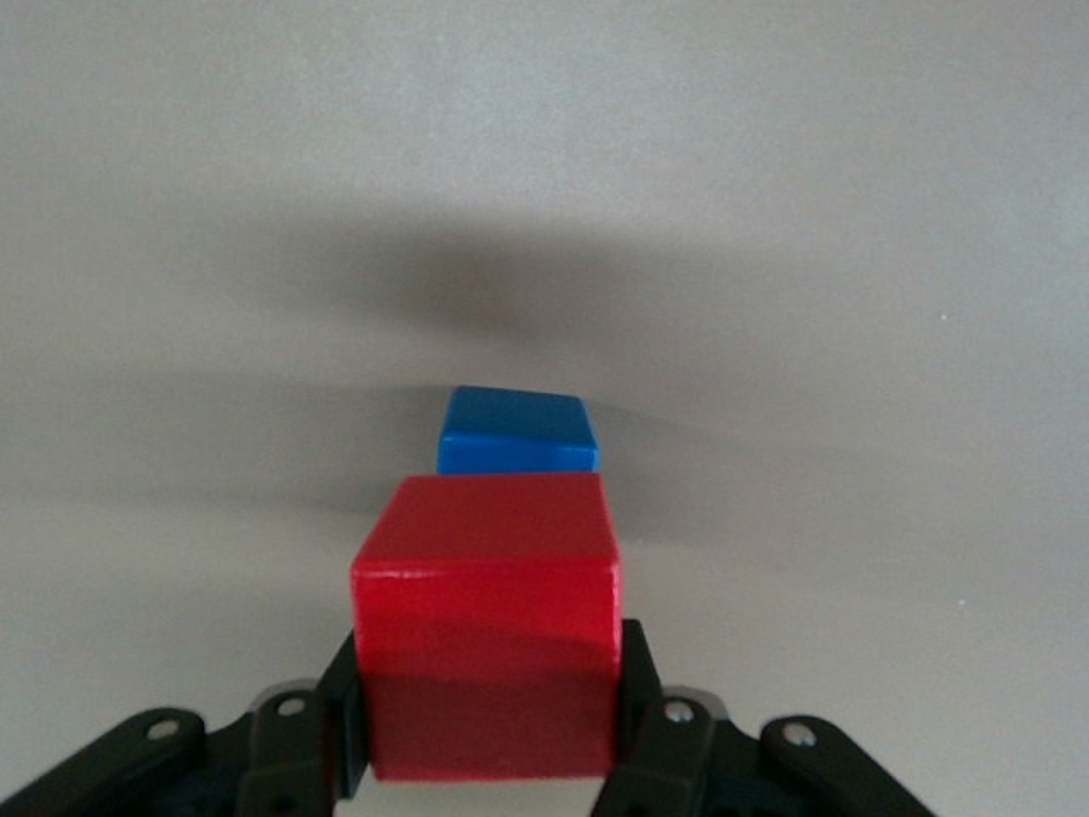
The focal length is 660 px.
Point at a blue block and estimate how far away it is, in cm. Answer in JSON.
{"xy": [497, 429], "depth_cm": 21.0}
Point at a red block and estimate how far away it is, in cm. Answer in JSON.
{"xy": [485, 577], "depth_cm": 12.1}
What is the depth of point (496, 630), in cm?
12.3
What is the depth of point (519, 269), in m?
0.231
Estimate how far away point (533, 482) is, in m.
0.165
